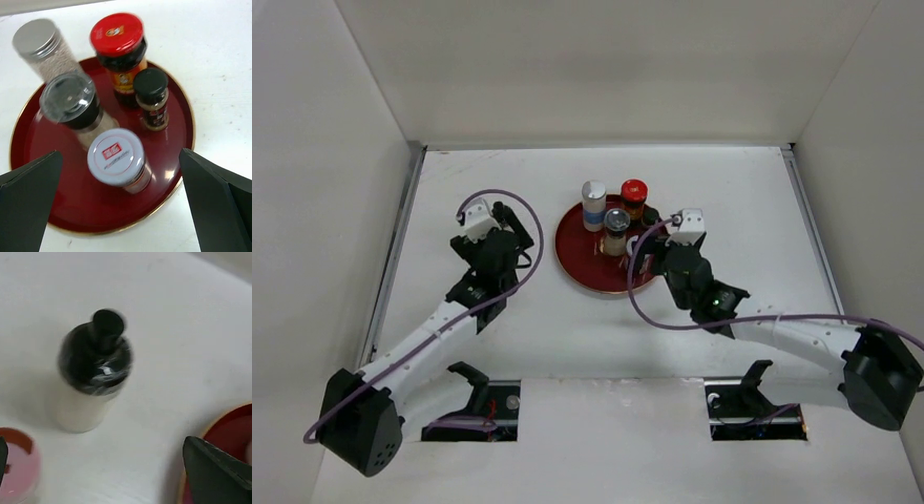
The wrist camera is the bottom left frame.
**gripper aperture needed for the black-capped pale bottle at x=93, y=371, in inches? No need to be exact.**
2 inches

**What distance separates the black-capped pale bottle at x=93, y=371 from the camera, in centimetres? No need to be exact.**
24 centimetres

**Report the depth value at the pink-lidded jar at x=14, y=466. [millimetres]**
209 millimetres

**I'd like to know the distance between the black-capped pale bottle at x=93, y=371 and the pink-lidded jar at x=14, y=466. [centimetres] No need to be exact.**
9 centimetres

